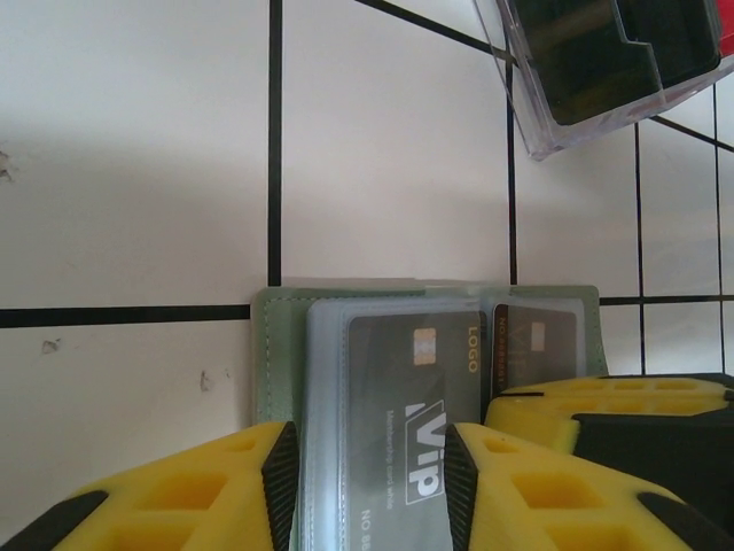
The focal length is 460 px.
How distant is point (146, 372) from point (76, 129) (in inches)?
2.29

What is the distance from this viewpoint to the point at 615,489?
6.4 cm

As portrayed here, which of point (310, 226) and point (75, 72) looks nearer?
point (75, 72)

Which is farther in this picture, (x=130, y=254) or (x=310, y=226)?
(x=310, y=226)

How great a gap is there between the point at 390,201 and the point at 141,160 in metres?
0.07

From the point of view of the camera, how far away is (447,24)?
0.17m

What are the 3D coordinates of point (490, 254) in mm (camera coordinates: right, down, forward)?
(48, -9, 173)

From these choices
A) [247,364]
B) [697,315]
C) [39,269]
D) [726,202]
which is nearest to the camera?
[39,269]

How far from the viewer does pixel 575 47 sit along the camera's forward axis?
0.17 metres

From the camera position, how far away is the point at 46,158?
9.9cm

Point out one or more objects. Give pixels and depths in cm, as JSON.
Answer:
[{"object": "card holder", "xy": [276, 338], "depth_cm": 12.2}]

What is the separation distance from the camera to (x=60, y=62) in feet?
0.33

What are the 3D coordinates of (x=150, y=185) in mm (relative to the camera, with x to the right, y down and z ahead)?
(-52, -23, 110)

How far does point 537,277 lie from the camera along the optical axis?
0.19 meters

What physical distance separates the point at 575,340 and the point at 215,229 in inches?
5.89

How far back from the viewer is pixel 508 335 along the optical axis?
16.4 cm

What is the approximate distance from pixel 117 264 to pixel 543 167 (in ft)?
0.54

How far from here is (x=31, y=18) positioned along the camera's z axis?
9.8 cm
